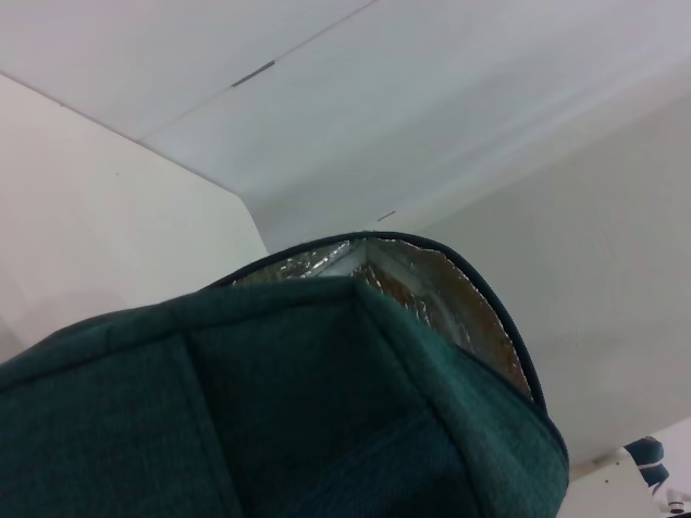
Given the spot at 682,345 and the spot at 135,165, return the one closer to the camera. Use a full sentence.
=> Comparing how far the spot at 682,345 and the spot at 135,165 are from the camera, the nearer is the spot at 135,165.
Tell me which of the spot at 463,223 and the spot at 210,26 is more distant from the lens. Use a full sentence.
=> Out of the spot at 463,223 and the spot at 210,26, the one further from the camera is the spot at 463,223.
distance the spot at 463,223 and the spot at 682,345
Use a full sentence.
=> The spot at 463,223 and the spot at 682,345 sit about 19.6 inches from each other.
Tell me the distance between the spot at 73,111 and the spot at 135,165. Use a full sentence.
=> As the crow flies, the spot at 73,111 to the spot at 135,165 is 3.1 inches.
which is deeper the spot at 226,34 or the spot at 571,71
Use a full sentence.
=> In this photo, of the spot at 226,34 and the spot at 571,71, the more distant one is the spot at 571,71.
